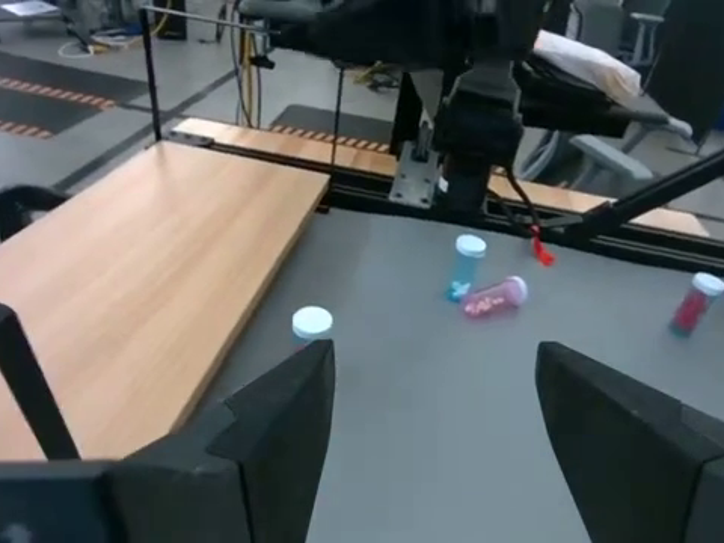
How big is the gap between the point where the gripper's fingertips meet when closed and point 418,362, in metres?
0.285

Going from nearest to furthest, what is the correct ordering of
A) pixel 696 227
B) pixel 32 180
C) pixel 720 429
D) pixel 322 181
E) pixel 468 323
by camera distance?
pixel 720 429 → pixel 468 323 → pixel 322 181 → pixel 696 227 → pixel 32 180

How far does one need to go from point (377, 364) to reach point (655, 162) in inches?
129.44

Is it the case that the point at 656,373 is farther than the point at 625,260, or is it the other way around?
the point at 625,260

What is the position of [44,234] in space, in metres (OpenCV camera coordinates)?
(-0.246, -0.029, 0.392)

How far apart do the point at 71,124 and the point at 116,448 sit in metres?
2.829

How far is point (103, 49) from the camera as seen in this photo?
137.07 inches

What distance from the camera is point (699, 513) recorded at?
5.5 centimetres

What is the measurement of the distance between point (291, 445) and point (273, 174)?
0.468 metres

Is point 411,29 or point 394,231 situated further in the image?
point 394,231

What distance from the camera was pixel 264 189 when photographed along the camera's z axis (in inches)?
19.41

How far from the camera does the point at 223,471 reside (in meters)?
0.056

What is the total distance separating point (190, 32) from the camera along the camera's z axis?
3.914 metres

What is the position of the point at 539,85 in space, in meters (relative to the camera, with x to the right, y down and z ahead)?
(0.306, -0.322, 0.825)

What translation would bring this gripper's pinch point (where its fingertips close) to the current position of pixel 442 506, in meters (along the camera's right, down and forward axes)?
(0.032, 0.124, 0.186)

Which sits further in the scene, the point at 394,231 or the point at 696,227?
the point at 696,227

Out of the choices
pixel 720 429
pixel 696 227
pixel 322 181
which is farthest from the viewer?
pixel 696 227

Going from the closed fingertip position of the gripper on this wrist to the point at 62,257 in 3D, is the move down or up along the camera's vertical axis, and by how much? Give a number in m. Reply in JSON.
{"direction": "up", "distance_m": 0.031}

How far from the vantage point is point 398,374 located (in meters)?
0.374

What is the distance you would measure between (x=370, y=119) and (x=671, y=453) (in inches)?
120.20

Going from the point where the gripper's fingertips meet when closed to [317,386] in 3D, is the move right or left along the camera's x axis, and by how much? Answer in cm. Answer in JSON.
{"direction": "left", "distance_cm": 2.5}

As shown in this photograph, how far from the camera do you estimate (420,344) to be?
40.3 centimetres

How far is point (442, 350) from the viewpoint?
0.401m

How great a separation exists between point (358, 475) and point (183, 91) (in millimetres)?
3224

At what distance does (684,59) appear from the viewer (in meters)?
2.759

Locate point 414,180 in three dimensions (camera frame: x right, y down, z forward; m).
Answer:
(0.065, -0.113, 0.605)

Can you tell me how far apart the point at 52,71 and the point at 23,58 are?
0.308m
